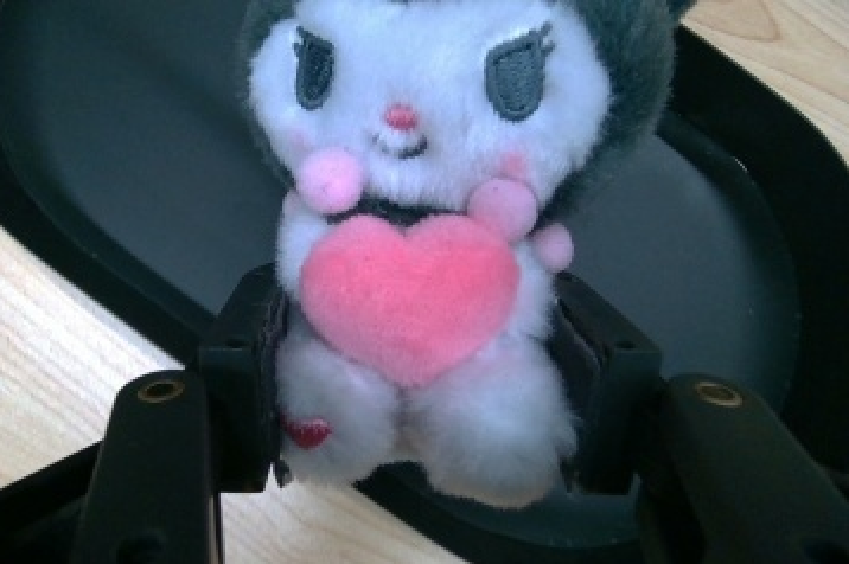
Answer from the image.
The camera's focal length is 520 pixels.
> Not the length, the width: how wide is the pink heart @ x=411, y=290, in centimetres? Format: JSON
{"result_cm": 2.7}
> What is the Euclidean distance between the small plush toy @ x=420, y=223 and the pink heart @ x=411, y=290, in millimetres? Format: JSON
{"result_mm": 9}
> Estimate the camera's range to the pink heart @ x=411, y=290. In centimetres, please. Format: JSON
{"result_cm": 6.1}
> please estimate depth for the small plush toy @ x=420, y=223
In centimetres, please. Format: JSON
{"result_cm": 6.5}
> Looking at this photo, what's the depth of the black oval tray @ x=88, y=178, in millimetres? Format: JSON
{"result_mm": 173}
